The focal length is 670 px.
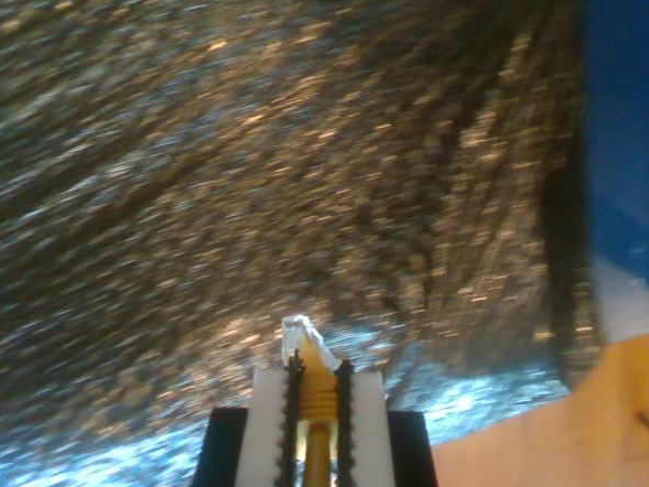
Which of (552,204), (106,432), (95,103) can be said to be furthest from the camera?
(552,204)

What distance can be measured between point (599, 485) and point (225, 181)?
144.2cm

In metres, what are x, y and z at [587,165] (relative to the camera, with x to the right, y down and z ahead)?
(0.118, -0.035, 0.304)

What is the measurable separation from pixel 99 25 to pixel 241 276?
0.344ft

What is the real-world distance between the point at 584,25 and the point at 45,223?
23.6 centimetres

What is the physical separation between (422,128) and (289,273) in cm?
8.0

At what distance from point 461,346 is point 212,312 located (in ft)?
0.36

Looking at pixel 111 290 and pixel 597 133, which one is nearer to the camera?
pixel 111 290

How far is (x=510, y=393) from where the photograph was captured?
1.008 ft

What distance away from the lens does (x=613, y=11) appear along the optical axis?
0.30 m

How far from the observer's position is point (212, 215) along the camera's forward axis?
26.1cm

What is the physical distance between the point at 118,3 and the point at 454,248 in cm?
16.0

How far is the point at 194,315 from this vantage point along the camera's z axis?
264 mm

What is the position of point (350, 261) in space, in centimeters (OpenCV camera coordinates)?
(1.1, 0.7, 27.2)

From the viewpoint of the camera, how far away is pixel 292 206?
0.873ft

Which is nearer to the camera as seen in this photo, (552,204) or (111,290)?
(111,290)

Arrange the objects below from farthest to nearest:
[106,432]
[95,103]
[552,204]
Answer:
[552,204] > [106,432] > [95,103]

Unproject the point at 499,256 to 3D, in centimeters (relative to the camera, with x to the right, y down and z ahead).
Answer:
(7.5, 0.5, 28.8)

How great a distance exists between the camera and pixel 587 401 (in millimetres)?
1448

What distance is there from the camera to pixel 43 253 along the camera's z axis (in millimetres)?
251

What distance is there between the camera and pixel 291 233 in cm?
26.7

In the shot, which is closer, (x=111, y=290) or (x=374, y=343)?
(x=111, y=290)

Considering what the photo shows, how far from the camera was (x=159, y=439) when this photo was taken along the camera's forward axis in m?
0.27
